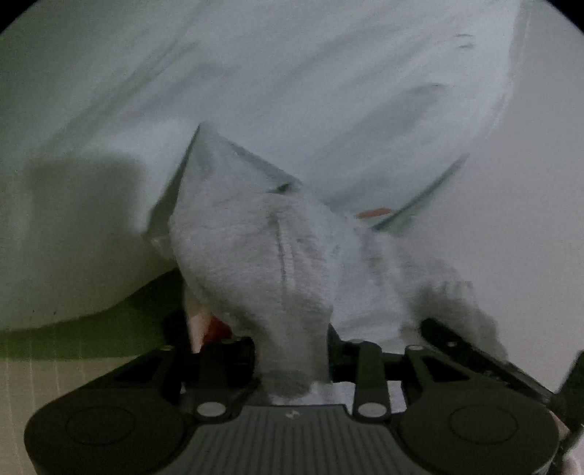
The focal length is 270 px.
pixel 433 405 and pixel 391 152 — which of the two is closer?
pixel 433 405

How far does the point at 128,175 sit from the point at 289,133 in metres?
0.123

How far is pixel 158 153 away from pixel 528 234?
411 millimetres

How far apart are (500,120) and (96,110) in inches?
16.87

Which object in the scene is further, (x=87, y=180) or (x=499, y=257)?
(x=499, y=257)

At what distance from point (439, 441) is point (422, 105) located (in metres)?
0.259

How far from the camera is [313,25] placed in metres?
0.122

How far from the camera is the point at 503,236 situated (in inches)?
11.21

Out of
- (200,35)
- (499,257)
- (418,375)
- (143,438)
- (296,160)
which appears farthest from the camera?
(499,257)

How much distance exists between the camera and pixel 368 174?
265 millimetres

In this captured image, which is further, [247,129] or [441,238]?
[441,238]

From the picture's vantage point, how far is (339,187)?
0.270 metres

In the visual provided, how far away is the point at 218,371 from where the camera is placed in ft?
0.256

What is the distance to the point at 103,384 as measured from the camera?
0.061 m

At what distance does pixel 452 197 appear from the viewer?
32.8 centimetres

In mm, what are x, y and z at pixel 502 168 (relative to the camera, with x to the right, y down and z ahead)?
(281, -124, 276)

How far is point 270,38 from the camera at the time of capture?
0.124 meters

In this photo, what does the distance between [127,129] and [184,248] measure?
9.1 centimetres

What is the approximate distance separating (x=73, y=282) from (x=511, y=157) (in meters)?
0.556

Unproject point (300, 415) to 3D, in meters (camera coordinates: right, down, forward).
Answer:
(0.002, 0.037, 0.059)

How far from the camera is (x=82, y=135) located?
0.119 meters

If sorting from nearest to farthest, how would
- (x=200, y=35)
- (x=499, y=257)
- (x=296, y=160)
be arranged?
(x=200, y=35) < (x=296, y=160) < (x=499, y=257)

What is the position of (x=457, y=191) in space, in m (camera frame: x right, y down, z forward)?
(0.227, -0.096, 0.323)
